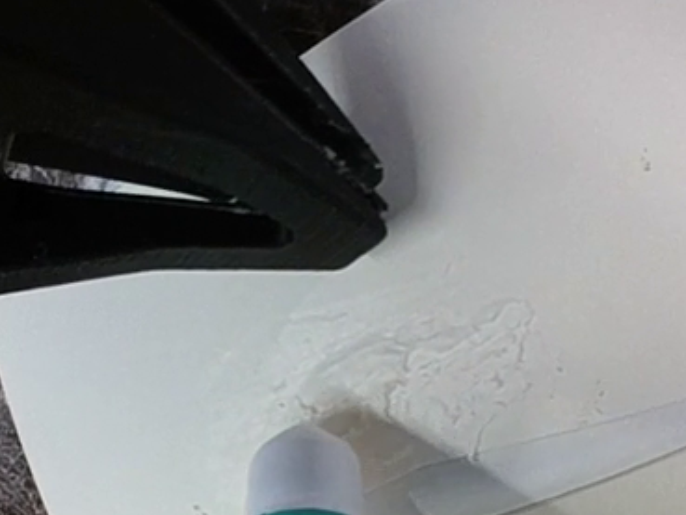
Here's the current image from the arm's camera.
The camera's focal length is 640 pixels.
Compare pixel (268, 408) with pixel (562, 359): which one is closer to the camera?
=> pixel (562, 359)
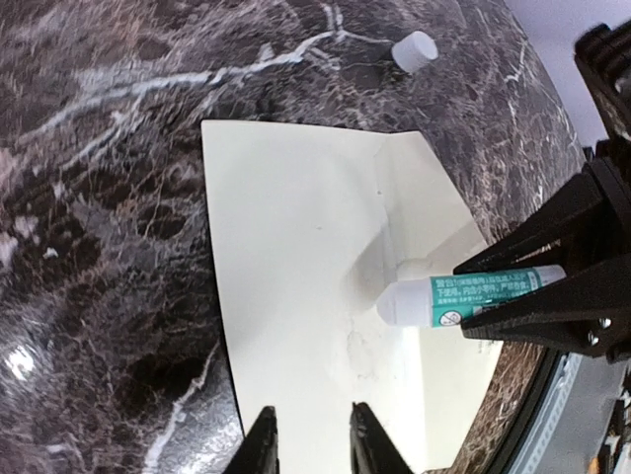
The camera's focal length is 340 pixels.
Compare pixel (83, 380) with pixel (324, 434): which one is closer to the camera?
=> pixel (83, 380)
